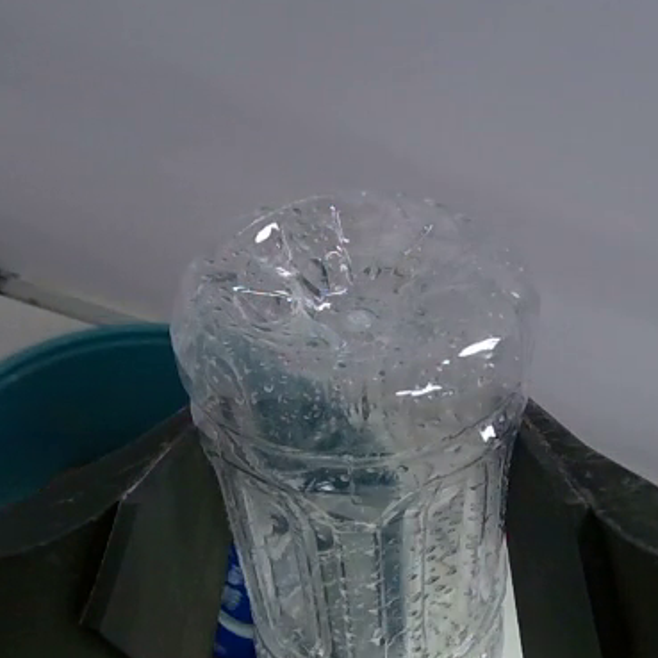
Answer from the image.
> Is the teal bin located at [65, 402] at a distance of less than 0.2 metres from the tips of the gripper fingers?
No.
> Is the gripper pointing at the bottle located at [350, 336] tightly enough, meaning within 0.04 metres?
Yes.
> Compute the depth of the bottle located at [350, 336] in camera coordinates. Round it.
Approx. 0.14 metres.
